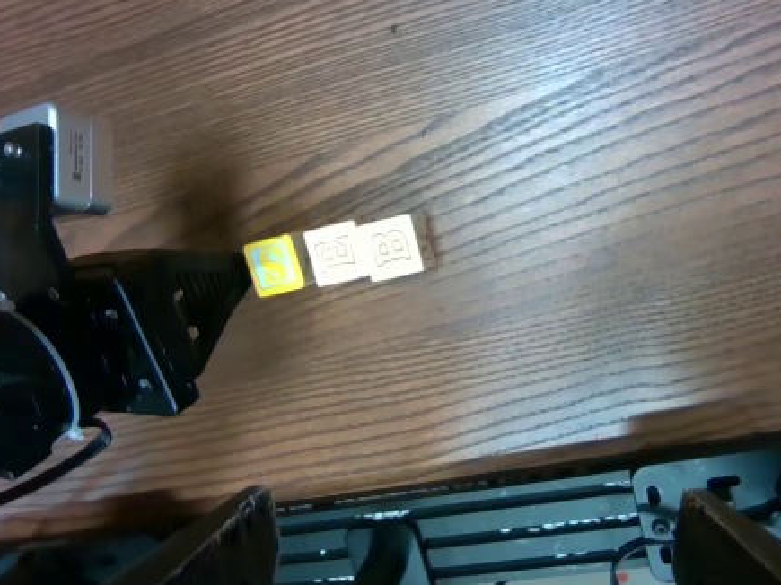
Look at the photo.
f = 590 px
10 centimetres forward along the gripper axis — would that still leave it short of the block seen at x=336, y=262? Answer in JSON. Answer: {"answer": true}
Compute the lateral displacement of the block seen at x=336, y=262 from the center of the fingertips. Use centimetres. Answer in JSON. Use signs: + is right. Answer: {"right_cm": -7.3}
